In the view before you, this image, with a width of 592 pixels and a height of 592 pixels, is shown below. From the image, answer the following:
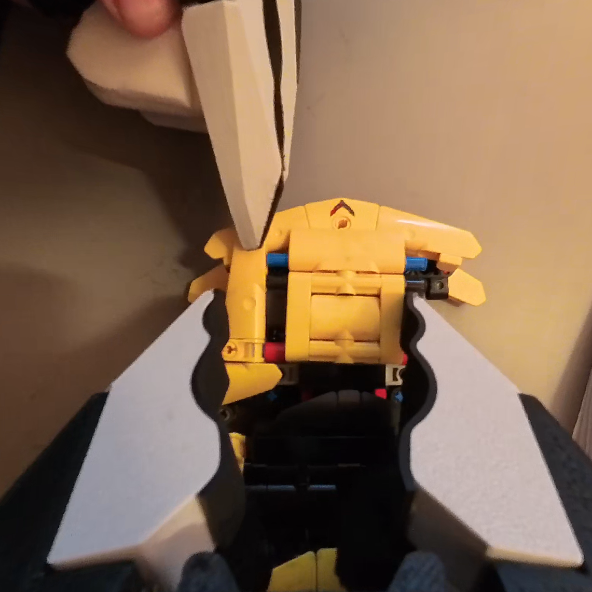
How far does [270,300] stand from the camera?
15.1 cm

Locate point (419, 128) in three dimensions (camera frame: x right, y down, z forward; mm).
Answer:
(55, -71, 189)

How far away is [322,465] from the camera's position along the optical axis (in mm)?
137

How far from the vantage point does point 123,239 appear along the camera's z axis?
18.7cm

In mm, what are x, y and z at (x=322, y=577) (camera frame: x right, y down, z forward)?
(8, 79, 108)

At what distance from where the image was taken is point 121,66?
0.13 meters

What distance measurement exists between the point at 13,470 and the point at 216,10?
0.618 feet

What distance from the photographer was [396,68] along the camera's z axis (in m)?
0.19

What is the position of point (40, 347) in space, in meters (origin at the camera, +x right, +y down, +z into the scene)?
(-0.107, 0.024, 0.183)

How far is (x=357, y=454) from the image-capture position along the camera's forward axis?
13.7 centimetres

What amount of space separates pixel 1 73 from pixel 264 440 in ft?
0.61

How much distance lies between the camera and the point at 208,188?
188 mm

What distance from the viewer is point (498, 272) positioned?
0.18 metres

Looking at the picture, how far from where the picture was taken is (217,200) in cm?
18.8
